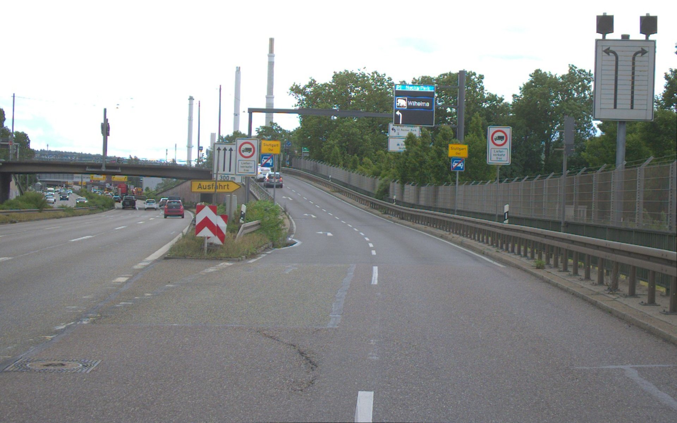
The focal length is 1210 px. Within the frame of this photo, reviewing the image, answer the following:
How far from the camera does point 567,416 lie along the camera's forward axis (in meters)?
8.52

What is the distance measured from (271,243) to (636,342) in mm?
23582

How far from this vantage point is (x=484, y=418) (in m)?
8.43

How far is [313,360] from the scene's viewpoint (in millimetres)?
11194

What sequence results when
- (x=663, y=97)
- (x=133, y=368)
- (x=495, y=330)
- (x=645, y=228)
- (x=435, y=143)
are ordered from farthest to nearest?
(x=435, y=143) → (x=663, y=97) → (x=645, y=228) → (x=495, y=330) → (x=133, y=368)

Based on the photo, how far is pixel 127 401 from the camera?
29.4ft

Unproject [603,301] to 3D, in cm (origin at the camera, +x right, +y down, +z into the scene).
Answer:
(399, 140, 1801)

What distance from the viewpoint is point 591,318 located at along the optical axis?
52.9 feet

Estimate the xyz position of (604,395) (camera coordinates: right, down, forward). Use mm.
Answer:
(2126, 1481, 9578)

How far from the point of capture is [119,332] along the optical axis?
13305mm

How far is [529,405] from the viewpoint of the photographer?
356 inches

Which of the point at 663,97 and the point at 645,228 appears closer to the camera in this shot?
the point at 645,228

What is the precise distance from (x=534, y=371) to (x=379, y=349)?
1.84 metres

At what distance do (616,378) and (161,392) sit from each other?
13.1 feet

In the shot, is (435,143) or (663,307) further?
(435,143)

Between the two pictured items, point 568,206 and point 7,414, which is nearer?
point 7,414

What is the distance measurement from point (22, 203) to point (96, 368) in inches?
2738

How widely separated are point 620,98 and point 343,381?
16.7 meters

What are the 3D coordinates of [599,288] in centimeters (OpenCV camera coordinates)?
(444, 137, 2037)

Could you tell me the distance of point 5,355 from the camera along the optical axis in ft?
37.3

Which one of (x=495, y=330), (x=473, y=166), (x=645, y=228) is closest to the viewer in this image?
(x=495, y=330)

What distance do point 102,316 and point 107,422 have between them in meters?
7.17

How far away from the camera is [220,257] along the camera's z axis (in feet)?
94.0
